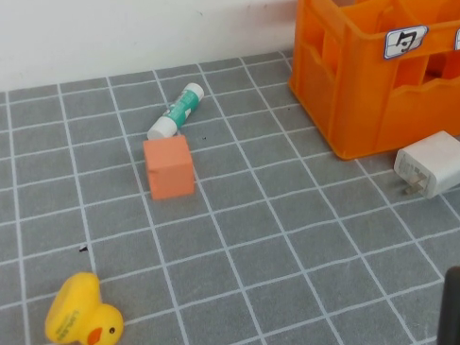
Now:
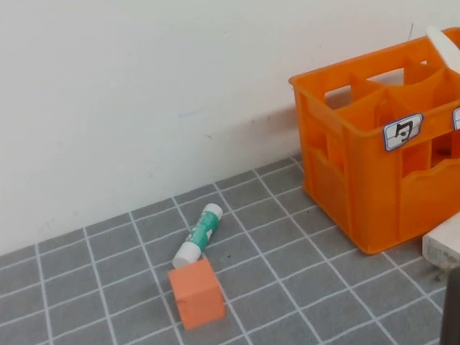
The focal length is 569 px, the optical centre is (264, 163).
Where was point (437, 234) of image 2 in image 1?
[413, 151]
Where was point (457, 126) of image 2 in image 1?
[458, 46]
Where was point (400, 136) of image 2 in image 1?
[400, 45]
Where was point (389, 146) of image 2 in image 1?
[388, 54]
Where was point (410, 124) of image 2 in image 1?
[413, 35]
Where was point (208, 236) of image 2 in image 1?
[186, 115]
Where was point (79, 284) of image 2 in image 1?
[49, 138]
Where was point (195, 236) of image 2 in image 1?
[173, 113]
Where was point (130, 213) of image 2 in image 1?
[108, 78]
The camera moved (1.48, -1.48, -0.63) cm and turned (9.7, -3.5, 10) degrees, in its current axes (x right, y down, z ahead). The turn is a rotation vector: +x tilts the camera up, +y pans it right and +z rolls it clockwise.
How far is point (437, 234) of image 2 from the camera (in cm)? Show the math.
Same point in image 1: (413, 151)
Lens distortion: small
Without the rotation = (413, 151) rotated by (-9.7, 3.5, -10) degrees = (456, 219)
Disparity in x = 456 - 437 = 19 px
Pixels from centre = 456 - 264 = 192 px
Depth = (focal length × move right - pixels from centre × move ahead) / disparity = (569 × 1.48 - 192 × (-0.63)) / 19 = (842.12 - (-120.96)) / 19 = 963.08 / 19 = 50.7 cm
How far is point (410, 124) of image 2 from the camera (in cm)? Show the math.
Same point in image 1: (413, 35)
Lens distortion: small
Without the rotation = (413, 35) rotated by (-9.7, 3.5, -10) degrees = (430, 105)
Disparity in x = 430 - 410 = 20 px
Pixels from centre = 430 - 264 = 166 px
Depth = (focal length × move right - pixels from centre × move ahead) / disparity = (569 × 1.48 - 166 × (-0.63)) / 20 = (842.12 - (-104.58)) / 20 = 946.7 / 20 = 47.3 cm
